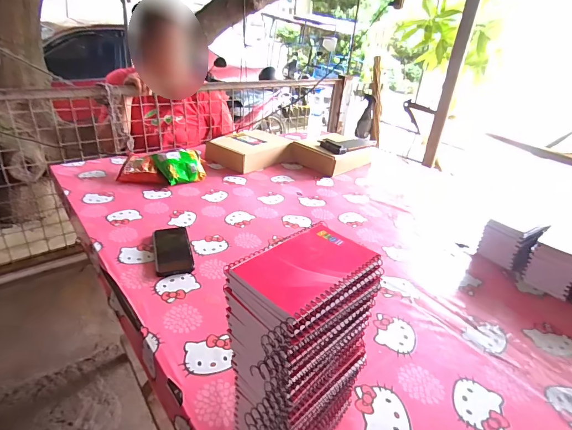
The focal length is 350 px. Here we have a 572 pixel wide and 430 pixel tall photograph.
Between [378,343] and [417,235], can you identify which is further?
[417,235]

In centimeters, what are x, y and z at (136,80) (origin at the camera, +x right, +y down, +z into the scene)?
(-51.3, -46.4, 119.0)

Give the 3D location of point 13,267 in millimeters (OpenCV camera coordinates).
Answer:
(-948, 183, 1199)

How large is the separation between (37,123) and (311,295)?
3.979ft

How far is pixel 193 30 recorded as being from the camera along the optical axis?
1.349 m

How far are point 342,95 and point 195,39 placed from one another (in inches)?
33.56

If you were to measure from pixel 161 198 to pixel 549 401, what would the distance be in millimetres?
949

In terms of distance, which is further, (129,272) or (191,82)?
(191,82)

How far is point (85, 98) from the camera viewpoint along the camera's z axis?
3.739ft

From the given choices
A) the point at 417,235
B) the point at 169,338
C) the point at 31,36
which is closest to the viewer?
the point at 169,338

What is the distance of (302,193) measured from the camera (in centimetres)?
110.7

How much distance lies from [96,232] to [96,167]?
0.458m

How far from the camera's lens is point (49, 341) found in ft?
4.470

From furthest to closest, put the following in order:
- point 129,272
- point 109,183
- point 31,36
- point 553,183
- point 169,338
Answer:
1. point 31,36
2. point 553,183
3. point 109,183
4. point 129,272
5. point 169,338

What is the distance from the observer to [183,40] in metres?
1.300

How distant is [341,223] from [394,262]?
19.3cm

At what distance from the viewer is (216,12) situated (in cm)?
222.0

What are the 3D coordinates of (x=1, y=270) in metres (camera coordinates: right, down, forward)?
(-0.976, 0.191, 1.187)

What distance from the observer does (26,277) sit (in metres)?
1.243

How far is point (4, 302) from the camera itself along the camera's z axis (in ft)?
4.023

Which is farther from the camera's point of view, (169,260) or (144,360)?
(169,260)

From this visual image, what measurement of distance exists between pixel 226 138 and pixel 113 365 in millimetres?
1074

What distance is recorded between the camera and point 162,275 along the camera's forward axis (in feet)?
2.271
